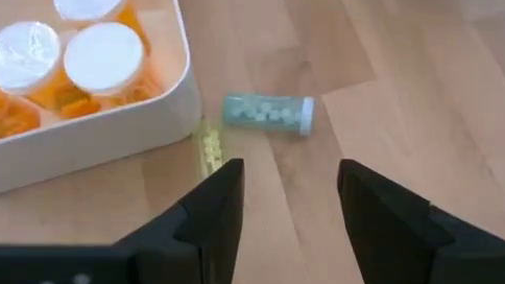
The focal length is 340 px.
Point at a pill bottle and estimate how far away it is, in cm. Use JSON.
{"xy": [21, 63], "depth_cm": 18.9}
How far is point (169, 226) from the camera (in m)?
0.064
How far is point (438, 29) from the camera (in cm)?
27.6
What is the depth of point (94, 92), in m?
0.186
